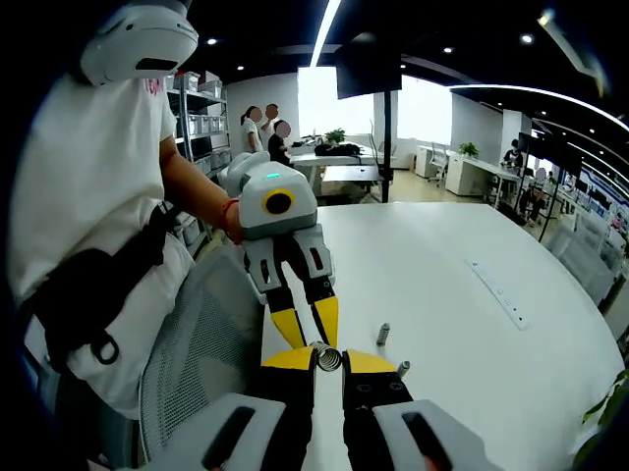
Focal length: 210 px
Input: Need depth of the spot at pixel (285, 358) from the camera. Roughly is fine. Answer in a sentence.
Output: The estimated depth of the spot at pixel (285, 358) from the camera is 91mm.
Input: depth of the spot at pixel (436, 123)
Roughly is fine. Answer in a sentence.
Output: The spot at pixel (436, 123) lies at roughly 3871mm from the camera.
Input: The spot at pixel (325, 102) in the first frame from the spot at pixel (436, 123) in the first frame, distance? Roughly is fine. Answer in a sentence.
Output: Measured in 3D, the distance from the spot at pixel (325, 102) in the first frame to the spot at pixel (436, 123) in the first frame is 2776mm.
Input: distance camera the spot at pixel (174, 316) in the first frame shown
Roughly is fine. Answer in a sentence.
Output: The image puts the spot at pixel (174, 316) in the first frame shown at a depth of 251mm.
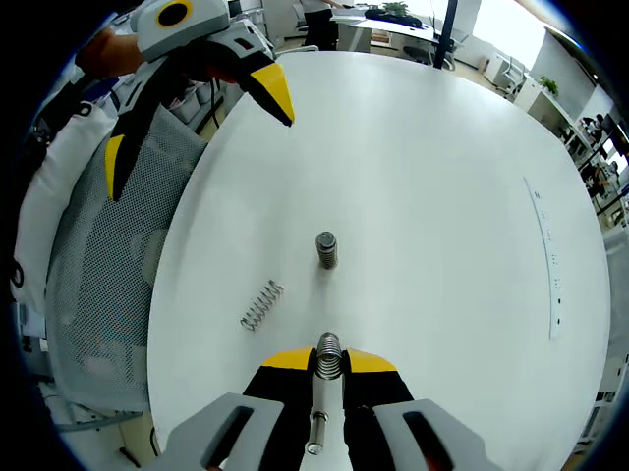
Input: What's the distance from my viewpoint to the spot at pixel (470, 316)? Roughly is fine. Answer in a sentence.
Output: From the viewpoint of this photo, the spot at pixel (470, 316) is 177mm away.
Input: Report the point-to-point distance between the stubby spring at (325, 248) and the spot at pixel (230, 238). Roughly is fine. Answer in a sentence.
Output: The spot at pixel (230, 238) lies at a distance from the stubby spring at (325, 248) of about 124mm.
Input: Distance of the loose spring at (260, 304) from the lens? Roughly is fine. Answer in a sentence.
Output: From the viewpoint of this photo, the loose spring at (260, 304) is 190mm away.
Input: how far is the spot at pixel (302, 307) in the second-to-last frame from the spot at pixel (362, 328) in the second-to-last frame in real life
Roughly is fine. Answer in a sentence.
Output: The spot at pixel (362, 328) in the second-to-last frame and the spot at pixel (302, 307) in the second-to-last frame sit about 132mm from each other.
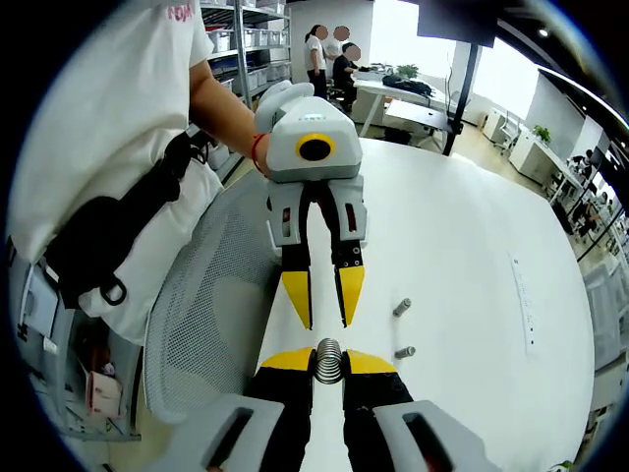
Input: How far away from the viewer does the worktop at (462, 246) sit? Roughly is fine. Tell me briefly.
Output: The worktop at (462, 246) is at a depth of 422mm.
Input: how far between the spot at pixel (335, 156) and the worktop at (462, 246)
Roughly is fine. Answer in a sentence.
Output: From the spot at pixel (335, 156) to the worktop at (462, 246) it is 431mm.
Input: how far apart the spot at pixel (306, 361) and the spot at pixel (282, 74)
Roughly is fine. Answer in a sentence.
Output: Taking depth into account, the spot at pixel (306, 361) and the spot at pixel (282, 74) are 3491mm apart.
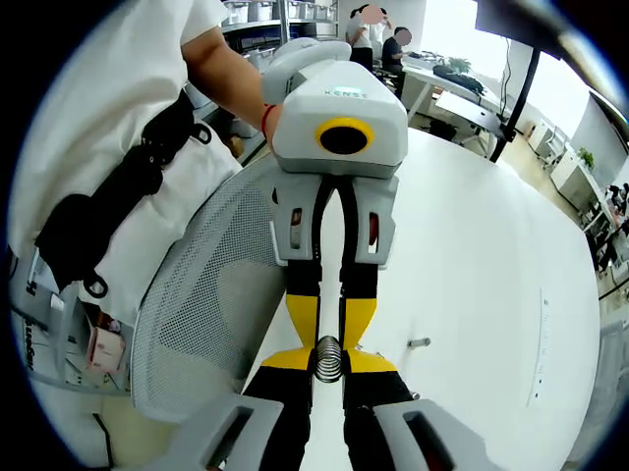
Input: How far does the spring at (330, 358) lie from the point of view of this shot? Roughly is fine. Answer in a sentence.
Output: Looking through the camera, the spring at (330, 358) is about 105mm away.
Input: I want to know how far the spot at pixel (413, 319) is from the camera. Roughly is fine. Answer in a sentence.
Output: In camera coordinates, the spot at pixel (413, 319) has a depth of 299mm.
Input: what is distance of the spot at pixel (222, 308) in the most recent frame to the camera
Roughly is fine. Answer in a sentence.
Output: The spot at pixel (222, 308) in the most recent frame lies at roughly 284mm from the camera.
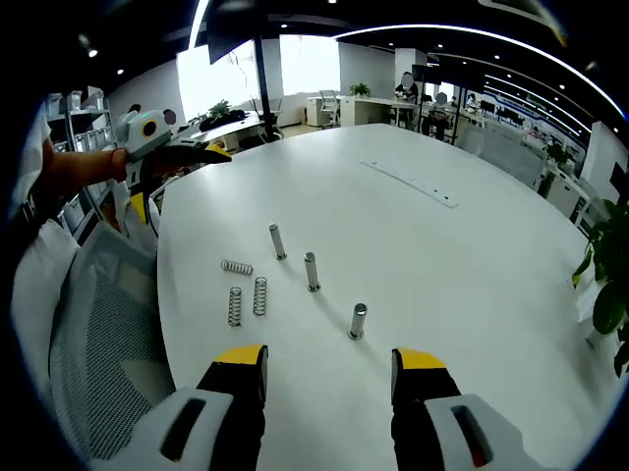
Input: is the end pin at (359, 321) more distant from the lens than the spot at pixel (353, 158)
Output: No
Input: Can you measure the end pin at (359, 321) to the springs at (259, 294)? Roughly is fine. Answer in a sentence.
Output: In the real scene, the end pin at (359, 321) and the springs at (259, 294) are separated by 134mm, point to point.
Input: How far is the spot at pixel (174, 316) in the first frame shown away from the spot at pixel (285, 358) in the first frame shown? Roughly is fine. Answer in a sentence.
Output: Taking depth into account, the spot at pixel (174, 316) in the first frame shown and the spot at pixel (285, 358) in the first frame shown are 270mm apart.
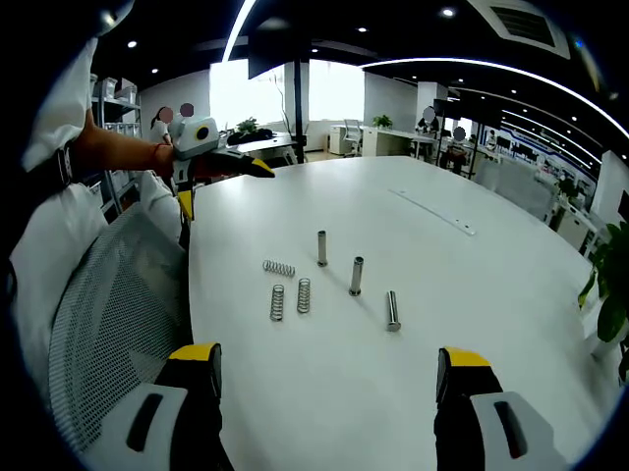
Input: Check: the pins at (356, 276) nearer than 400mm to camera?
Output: Yes
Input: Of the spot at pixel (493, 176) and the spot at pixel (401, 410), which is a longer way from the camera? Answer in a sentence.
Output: Given the spot at pixel (493, 176) and the spot at pixel (401, 410), the farther one from the lens is the spot at pixel (493, 176).
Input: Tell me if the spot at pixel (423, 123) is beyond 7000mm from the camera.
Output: No
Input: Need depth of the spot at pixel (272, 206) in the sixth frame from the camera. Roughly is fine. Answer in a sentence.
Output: In camera coordinates, the spot at pixel (272, 206) in the sixth frame has a depth of 509mm.
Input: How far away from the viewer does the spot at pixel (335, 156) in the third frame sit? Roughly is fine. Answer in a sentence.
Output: The spot at pixel (335, 156) in the third frame sits 144mm from the camera.
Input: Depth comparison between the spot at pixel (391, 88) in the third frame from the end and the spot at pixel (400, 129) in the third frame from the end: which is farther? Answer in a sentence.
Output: Comparing how far the spot at pixel (391, 88) in the third frame from the end and the spot at pixel (400, 129) in the third frame from the end are from the camera, the farther is the spot at pixel (391, 88) in the third frame from the end.
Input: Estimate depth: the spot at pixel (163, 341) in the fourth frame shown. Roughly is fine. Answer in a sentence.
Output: From the look of it, the spot at pixel (163, 341) in the fourth frame shown is 190mm from the camera.
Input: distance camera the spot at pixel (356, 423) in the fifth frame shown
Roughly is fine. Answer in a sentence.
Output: Seen from the camera, the spot at pixel (356, 423) in the fifth frame shown lies at a depth of 149mm.
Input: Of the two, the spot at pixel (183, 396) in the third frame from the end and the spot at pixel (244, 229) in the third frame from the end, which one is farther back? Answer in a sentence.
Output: Comparing the spot at pixel (244, 229) in the third frame from the end and the spot at pixel (183, 396) in the third frame from the end, the more distant object is the spot at pixel (244, 229) in the third frame from the end.
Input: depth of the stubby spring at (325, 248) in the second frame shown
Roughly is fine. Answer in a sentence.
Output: The z-distance from the camera to the stubby spring at (325, 248) in the second frame shown is 148mm.
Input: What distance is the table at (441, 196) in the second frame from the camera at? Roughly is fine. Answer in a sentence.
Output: Seen from the camera, the table at (441, 196) in the second frame lies at a depth of 223mm.
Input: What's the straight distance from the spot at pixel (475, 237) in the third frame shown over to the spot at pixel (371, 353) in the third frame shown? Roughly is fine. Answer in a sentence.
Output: The straight-line distance between the spot at pixel (475, 237) in the third frame shown and the spot at pixel (371, 353) in the third frame shown is 399mm.
